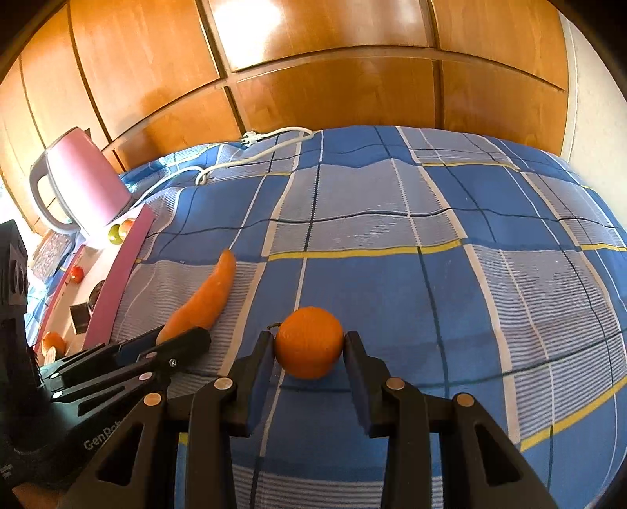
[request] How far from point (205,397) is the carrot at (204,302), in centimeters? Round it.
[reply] It comes to 11 cm.
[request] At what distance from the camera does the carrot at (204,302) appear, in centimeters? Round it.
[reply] Close to 16 cm.
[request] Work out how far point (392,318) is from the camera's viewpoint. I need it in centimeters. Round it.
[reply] 15 cm or so.
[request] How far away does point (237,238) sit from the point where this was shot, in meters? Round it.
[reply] That's 0.24 m.
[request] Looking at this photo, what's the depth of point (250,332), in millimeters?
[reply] 160 mm from the camera.
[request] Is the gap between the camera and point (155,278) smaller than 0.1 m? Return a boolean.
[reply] False
